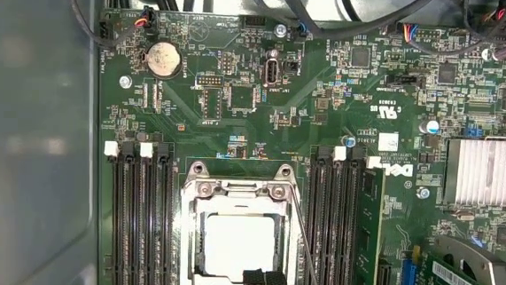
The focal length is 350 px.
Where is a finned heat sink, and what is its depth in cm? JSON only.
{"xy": [485, 169], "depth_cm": 22.4}
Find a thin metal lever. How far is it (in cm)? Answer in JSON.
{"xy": [307, 244], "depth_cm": 23.0}
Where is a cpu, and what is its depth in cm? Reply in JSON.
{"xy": [240, 244], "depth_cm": 22.4}
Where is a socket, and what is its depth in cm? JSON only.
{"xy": [195, 192], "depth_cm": 22.3}
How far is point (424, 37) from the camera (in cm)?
22.6
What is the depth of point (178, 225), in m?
0.228
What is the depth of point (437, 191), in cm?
23.6
